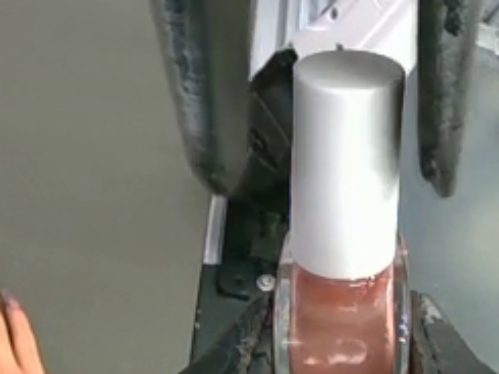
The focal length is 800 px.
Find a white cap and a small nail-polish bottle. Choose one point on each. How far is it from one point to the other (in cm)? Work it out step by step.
White cap: at (349, 92), depth: about 10.5 cm
Small nail-polish bottle: at (343, 289), depth: about 11.8 cm
Gap in the image plane: about 2.7 cm
Depth gap = 11.8 - 10.5 = 1.3 cm
Straight-line distance = sqrt(gap in the image plane^2 + depth gap^2) = sqrt(2.7^2 + 1.3^2) = 3.0 cm
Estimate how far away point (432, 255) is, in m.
0.689
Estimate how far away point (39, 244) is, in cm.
53.7
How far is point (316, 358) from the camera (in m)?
0.115
